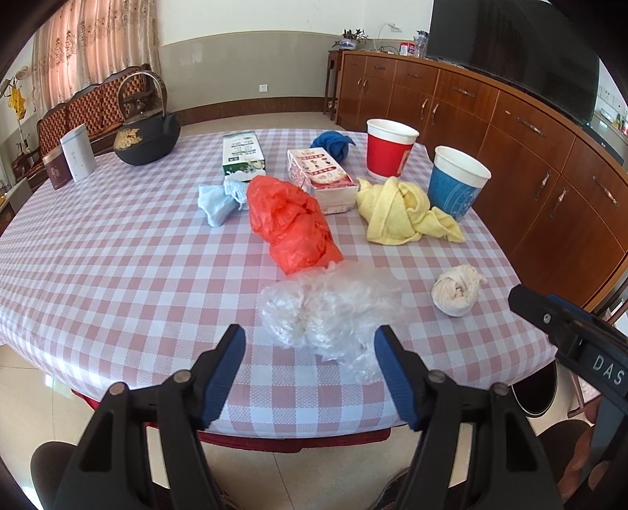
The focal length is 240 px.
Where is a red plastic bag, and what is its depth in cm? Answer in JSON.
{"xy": [284, 215], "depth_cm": 16.9}
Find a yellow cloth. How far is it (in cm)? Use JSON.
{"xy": [397, 213], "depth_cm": 20.9}
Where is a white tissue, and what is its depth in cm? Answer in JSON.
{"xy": [456, 287], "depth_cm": 16.2}
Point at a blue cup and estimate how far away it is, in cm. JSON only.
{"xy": [459, 177], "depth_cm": 20.3}
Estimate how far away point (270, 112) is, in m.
2.17
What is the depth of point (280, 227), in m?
0.17
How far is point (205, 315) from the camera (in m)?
0.17
